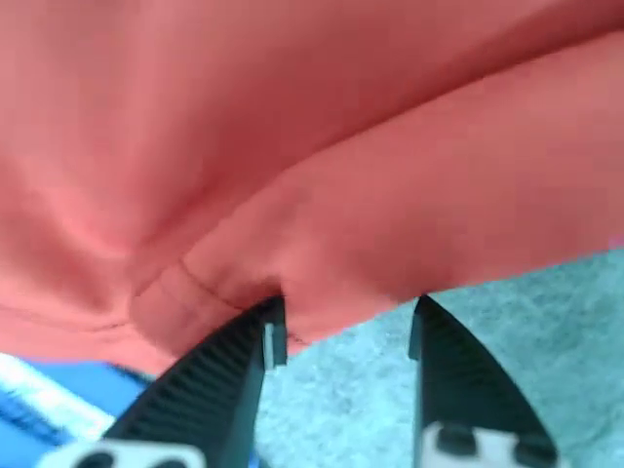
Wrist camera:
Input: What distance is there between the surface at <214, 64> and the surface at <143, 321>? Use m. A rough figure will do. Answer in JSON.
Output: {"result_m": 0.08}
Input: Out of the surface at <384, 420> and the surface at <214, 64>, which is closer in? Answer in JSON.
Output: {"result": "surface at <214, 64>"}
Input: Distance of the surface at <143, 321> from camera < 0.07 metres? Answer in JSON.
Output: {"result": false}
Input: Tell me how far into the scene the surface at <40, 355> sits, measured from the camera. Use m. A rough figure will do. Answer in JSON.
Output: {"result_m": 0.13}
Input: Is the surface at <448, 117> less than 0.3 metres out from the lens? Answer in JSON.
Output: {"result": true}
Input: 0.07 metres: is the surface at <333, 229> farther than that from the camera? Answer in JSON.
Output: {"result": true}
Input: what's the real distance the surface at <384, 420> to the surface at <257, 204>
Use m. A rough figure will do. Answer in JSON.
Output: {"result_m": 0.09}
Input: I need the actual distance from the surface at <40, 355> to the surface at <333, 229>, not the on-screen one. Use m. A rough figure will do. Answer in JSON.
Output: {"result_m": 0.10}
